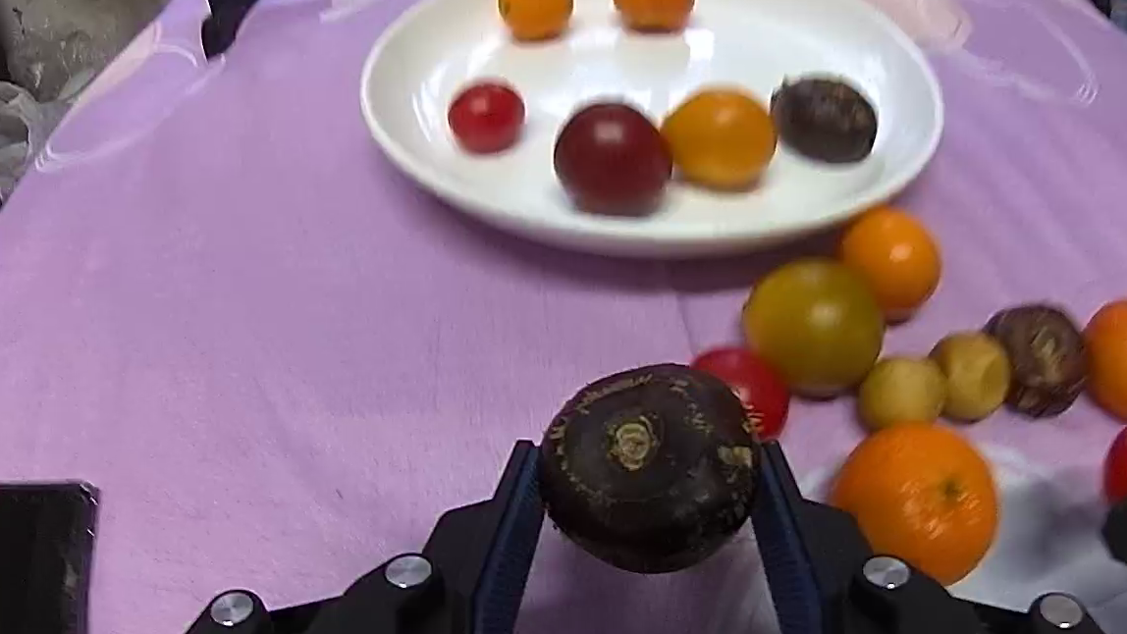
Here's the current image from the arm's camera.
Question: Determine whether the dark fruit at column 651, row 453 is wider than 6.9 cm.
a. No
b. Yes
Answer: a

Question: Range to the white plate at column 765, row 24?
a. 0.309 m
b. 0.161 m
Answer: a

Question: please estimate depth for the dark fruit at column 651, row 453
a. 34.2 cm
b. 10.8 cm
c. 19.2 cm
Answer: b

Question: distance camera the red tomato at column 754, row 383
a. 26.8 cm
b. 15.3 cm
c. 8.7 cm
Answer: b

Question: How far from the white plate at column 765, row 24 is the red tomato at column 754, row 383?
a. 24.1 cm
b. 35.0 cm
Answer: a

